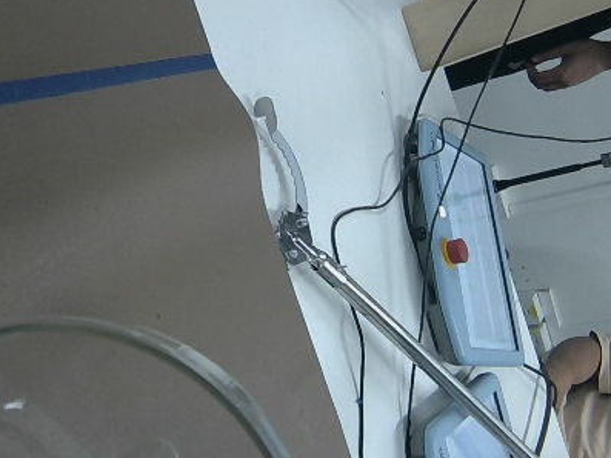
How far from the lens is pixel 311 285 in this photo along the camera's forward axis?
653 millimetres

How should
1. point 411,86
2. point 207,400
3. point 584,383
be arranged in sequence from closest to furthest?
1. point 207,400
2. point 411,86
3. point 584,383

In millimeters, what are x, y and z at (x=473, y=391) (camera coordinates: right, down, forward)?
(188, 182, 832)

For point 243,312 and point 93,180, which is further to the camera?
point 243,312

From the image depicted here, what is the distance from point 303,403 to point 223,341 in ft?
0.252

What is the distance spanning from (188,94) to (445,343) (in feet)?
1.723

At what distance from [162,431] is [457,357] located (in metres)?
0.548

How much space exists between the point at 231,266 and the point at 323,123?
0.369 metres

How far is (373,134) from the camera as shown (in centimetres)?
83.1

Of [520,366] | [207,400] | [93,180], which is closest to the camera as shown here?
[93,180]

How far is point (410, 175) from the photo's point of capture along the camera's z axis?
0.863 meters

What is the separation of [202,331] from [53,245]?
98 millimetres

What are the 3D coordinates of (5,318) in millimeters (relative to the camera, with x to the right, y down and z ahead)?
(-118, 36, 278)

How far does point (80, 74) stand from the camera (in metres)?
0.337

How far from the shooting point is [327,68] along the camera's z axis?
30.48 inches

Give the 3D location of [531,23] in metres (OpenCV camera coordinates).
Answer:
(0.289, -0.263, 0.925)

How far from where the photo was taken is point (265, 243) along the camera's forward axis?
433mm

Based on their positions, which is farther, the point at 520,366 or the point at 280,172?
the point at 520,366

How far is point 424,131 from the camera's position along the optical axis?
0.877m

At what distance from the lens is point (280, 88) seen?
0.689m

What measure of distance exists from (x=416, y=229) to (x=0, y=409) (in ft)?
2.089

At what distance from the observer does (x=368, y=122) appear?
827mm

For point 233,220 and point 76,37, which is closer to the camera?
point 76,37
